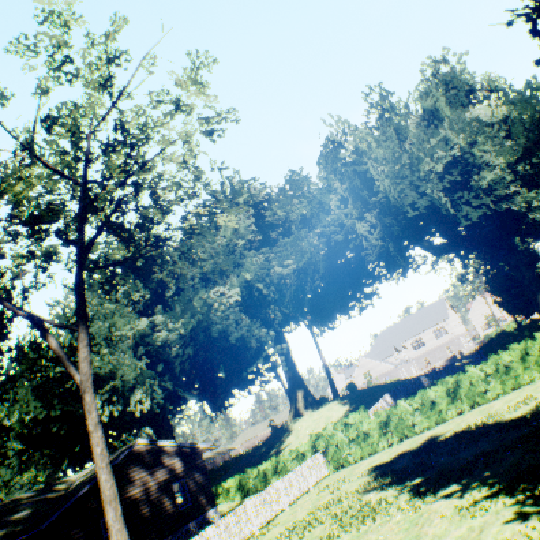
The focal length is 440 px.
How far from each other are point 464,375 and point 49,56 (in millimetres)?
24372

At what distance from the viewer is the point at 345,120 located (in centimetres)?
3308

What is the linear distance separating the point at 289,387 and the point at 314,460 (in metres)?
28.4

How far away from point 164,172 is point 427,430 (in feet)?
65.9

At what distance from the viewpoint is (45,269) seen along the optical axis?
23.9 meters

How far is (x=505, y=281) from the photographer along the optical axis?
174 feet

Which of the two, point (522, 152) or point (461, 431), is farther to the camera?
point (522, 152)

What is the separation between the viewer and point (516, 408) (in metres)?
17.9

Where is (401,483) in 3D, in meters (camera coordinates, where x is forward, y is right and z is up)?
(16.28, 4.83, -7.51)

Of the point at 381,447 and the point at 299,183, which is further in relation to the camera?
the point at 299,183

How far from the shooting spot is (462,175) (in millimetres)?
27117

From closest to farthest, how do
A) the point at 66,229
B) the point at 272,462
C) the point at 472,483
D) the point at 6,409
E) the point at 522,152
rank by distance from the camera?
the point at 472,483
the point at 66,229
the point at 522,152
the point at 272,462
the point at 6,409

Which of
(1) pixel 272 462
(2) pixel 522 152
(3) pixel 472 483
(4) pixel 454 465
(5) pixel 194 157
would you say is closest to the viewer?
(3) pixel 472 483

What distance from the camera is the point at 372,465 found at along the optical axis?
23.0m

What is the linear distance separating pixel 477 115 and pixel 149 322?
32.5 metres

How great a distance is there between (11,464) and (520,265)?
152 ft

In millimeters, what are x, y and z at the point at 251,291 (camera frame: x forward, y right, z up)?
(44005, -1491, -1762)

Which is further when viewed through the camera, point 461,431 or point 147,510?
point 147,510

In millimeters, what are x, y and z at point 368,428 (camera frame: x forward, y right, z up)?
(27293, 6159, -9386)

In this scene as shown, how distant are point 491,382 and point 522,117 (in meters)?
20.7

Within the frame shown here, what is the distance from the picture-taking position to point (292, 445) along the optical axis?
150 ft

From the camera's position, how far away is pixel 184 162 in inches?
901

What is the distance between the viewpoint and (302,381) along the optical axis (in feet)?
182
